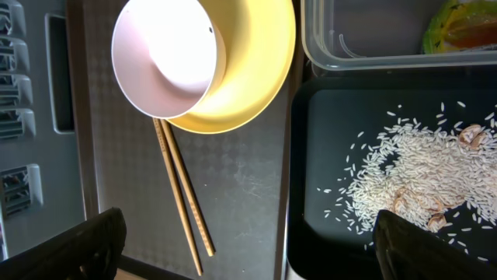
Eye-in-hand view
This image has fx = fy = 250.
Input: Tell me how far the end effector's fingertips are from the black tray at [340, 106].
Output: About 177 mm.
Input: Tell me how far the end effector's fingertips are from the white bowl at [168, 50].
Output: About 246 mm.
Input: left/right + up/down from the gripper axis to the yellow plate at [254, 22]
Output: Right: 7 mm and up: 72 mm.
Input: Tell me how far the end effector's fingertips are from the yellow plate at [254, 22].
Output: About 211 mm.
